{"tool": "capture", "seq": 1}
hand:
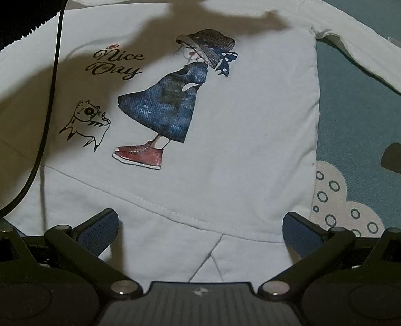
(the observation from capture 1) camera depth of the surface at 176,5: 31.5 cm.
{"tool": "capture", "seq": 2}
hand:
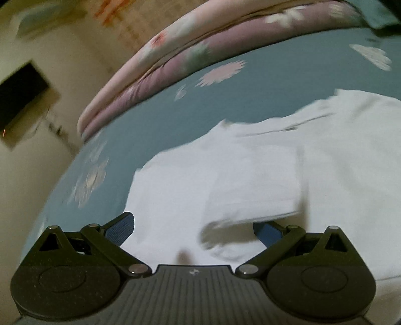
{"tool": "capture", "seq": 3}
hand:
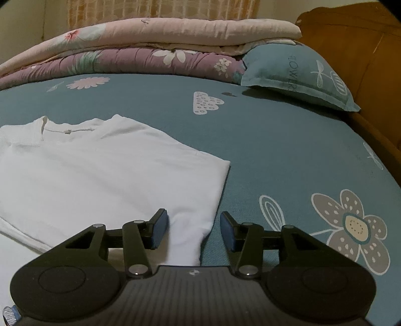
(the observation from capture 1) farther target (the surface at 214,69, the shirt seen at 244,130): The surface at 214,69.
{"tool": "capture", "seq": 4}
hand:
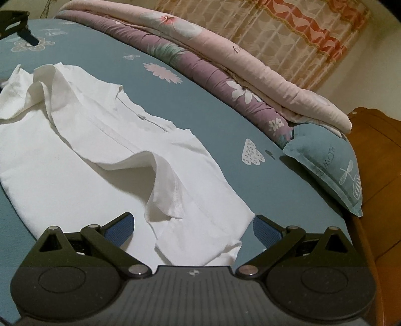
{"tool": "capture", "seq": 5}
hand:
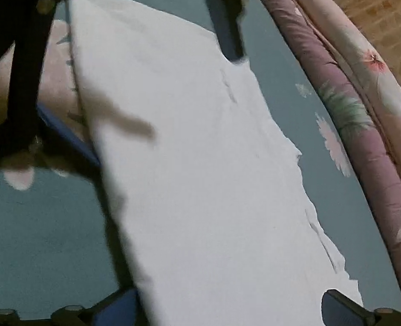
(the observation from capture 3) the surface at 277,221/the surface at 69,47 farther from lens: The surface at 69,47.
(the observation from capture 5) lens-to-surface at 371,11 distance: 214.5 cm.
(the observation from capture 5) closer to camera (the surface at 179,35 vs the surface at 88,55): The surface at 88,55.
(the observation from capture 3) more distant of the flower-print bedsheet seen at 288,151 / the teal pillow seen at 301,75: The teal pillow.
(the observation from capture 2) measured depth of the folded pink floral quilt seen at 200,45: 53.5 cm.
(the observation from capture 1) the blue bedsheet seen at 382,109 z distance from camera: 21.0 cm.
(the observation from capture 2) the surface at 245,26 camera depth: 43.6 cm.
